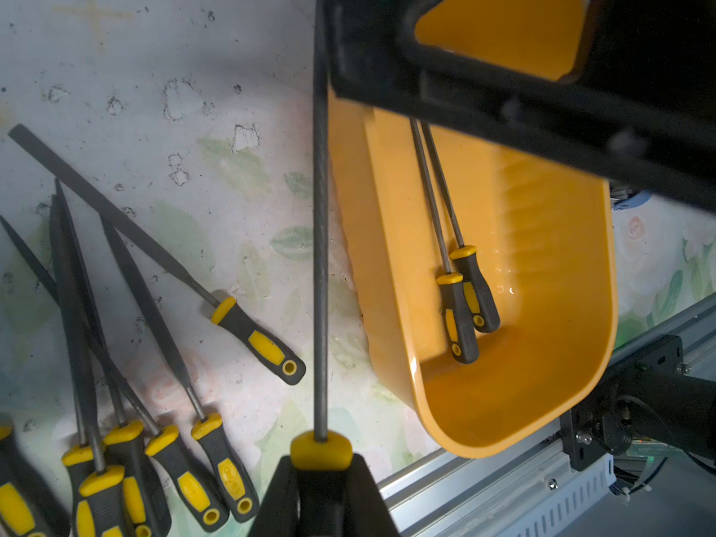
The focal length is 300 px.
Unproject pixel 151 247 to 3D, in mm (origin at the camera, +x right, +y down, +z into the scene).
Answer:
(-106, -10, 144)

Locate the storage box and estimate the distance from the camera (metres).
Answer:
[552, 279], 0.237 metres

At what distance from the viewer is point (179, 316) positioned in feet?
0.496

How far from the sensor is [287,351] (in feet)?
0.539

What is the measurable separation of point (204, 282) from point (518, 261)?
0.229 metres

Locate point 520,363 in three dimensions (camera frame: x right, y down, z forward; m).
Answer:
(0.116, 0.065, 0.233)

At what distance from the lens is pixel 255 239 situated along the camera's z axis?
0.170m

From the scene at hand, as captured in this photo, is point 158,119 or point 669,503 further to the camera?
point 669,503

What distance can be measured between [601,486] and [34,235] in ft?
1.652

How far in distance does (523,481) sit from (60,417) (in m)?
0.347

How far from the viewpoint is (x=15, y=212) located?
0.119 m

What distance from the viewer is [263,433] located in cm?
17.2

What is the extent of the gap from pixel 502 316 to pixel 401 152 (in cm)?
14.6

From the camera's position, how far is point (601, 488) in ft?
1.094

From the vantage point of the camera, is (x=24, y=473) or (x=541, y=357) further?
(x=541, y=357)

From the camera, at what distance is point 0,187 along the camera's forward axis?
0.117 meters

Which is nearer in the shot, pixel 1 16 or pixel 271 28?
pixel 1 16

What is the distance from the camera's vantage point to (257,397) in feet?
0.560
